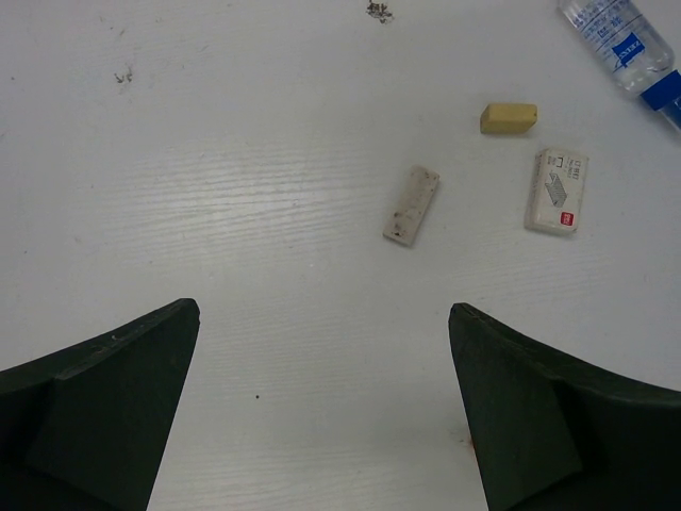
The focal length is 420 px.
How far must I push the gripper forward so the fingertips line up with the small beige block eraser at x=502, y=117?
17.0 centimetres
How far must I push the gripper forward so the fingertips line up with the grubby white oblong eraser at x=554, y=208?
12.2 centimetres
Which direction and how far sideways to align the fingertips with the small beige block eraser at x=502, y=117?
11.6 centimetres right
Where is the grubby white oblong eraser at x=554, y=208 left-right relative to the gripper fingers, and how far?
15.1 centimetres right
